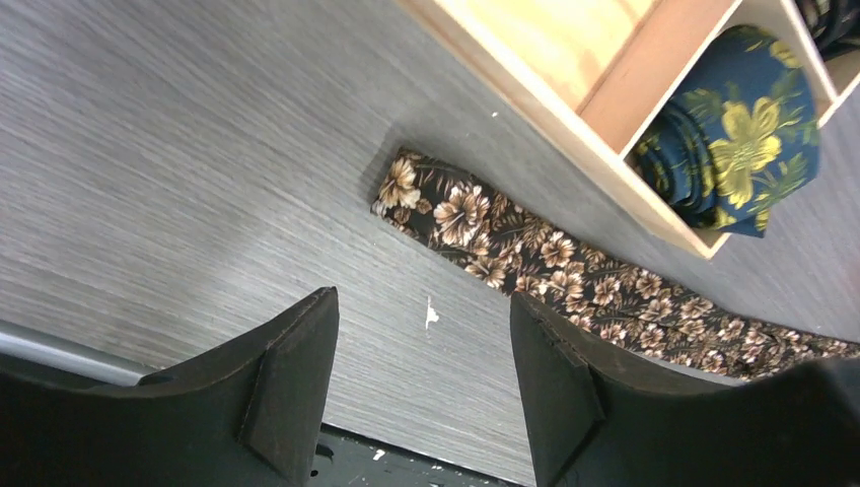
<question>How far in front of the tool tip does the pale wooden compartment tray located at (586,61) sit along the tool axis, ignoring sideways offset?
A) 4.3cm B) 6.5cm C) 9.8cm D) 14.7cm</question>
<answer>D</answer>
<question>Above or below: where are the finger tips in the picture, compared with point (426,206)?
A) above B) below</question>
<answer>B</answer>
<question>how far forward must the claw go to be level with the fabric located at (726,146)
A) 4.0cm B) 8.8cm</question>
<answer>B</answer>
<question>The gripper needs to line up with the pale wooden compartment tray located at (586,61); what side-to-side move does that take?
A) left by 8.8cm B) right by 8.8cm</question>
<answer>B</answer>
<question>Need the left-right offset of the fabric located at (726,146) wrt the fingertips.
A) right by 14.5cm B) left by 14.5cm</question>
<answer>A</answer>
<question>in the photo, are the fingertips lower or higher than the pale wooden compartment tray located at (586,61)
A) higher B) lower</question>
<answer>B</answer>
